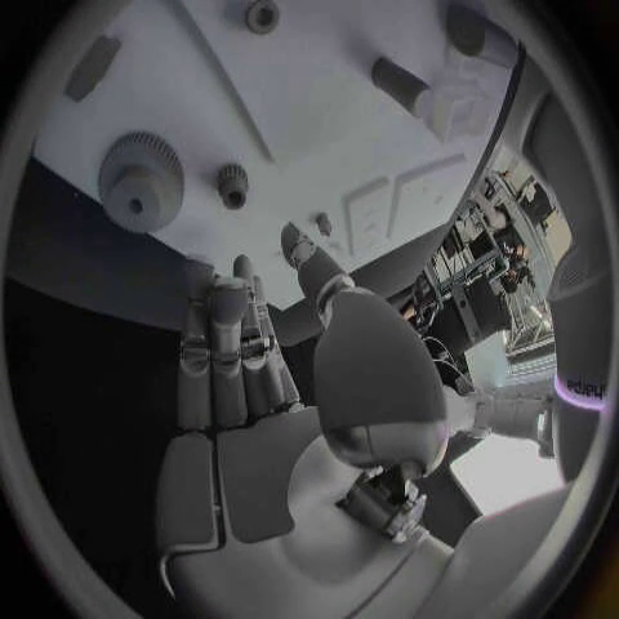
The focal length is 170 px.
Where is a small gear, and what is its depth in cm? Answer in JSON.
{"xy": [234, 185], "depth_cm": 9.6}
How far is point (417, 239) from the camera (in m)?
0.303
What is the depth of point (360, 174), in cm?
13.8
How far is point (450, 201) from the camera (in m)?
0.207
